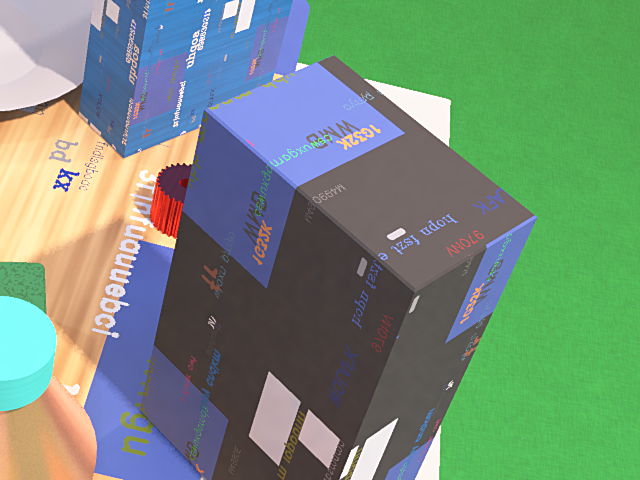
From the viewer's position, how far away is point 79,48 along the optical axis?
0.696m

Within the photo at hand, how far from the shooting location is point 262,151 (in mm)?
434

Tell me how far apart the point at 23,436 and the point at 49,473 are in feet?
0.051

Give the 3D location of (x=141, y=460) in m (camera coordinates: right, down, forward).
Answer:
(-0.072, 0.089, 0.536)

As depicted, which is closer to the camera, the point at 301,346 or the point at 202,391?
the point at 301,346

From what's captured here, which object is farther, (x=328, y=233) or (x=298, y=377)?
(x=298, y=377)

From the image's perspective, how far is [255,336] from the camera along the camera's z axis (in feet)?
1.551

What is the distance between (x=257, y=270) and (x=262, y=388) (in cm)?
5.0

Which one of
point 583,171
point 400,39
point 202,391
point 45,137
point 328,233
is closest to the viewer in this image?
point 328,233

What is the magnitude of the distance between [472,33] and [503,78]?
0.344ft

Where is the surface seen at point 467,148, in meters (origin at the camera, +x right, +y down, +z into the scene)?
(0.194, -0.121, 1.757)

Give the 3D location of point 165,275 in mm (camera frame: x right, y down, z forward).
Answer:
(-71, 16, 612)

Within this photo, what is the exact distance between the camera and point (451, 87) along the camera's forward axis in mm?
1848

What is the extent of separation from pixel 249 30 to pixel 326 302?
0.264 m

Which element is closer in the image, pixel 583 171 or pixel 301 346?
pixel 301 346

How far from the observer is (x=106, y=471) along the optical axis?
1.735 ft

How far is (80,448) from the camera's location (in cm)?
38.8

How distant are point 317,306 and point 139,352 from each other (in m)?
0.158

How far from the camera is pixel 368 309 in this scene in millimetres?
423

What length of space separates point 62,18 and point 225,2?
12.1 cm

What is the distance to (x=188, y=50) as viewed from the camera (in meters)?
0.641

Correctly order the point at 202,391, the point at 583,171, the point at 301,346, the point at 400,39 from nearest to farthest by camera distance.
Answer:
the point at 301,346, the point at 202,391, the point at 583,171, the point at 400,39

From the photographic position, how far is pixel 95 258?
0.609m
